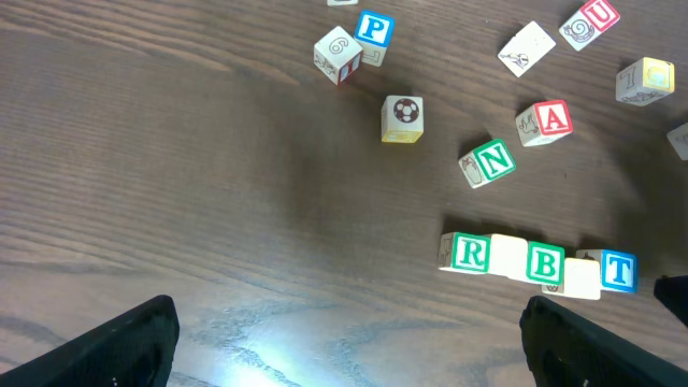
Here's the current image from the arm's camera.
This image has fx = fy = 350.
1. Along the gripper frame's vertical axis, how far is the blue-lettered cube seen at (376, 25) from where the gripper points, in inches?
2.8 inches up
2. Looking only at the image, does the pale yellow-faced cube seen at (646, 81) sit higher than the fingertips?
Yes
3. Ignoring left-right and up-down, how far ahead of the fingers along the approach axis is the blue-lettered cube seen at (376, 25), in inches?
10.2 inches
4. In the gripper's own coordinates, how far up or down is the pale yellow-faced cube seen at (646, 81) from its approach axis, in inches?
1.1 inches up
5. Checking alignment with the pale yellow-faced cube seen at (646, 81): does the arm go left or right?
Right
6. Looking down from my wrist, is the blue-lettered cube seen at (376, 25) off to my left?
No
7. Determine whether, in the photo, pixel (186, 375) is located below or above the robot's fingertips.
Below
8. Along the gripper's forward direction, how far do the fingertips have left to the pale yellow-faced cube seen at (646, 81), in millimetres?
252 millimetres
